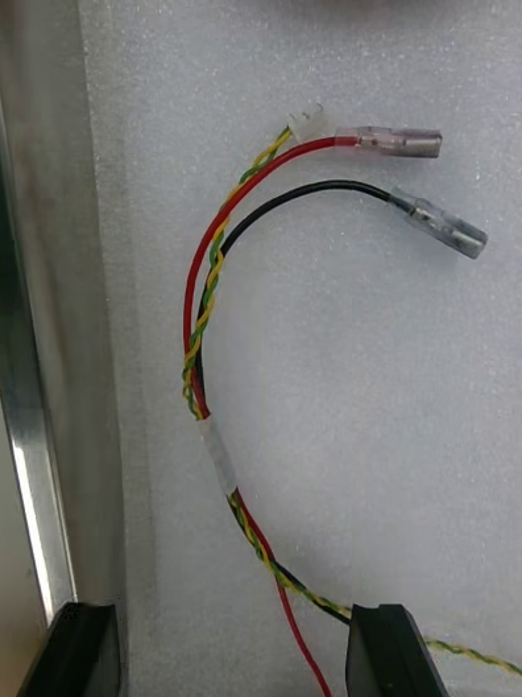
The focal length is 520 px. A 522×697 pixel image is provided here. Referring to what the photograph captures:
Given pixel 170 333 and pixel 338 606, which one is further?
pixel 338 606

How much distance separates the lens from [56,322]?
0.120 m

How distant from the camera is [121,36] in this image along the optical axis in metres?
0.115

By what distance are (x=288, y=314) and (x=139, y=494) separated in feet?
0.236

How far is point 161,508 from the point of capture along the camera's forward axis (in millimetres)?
156

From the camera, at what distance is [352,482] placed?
0.478 ft

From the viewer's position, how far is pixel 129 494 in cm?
15.6

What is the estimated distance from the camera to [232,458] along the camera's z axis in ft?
0.485

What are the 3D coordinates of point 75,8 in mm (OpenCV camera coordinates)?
(-41, -74, 114)

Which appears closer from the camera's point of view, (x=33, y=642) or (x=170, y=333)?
(x=170, y=333)

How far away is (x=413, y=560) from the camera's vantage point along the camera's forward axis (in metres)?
0.151

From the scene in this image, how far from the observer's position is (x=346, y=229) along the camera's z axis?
0.124 meters

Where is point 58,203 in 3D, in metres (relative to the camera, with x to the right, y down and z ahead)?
(-0.046, -0.032, 0.116)

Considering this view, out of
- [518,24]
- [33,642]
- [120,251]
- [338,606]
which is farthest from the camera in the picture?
[33,642]

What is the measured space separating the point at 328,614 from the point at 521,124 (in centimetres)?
14.3

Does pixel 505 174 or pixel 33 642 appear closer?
pixel 505 174

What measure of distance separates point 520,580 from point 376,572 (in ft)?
0.132

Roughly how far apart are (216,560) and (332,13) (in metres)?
0.147

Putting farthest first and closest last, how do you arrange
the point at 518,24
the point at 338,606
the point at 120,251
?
the point at 338,606 > the point at 120,251 > the point at 518,24

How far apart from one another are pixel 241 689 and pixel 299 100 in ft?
0.575

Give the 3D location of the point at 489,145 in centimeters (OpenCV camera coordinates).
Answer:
(4.9, -4.4, 11.6)

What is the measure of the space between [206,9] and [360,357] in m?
0.086

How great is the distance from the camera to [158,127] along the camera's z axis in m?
0.121
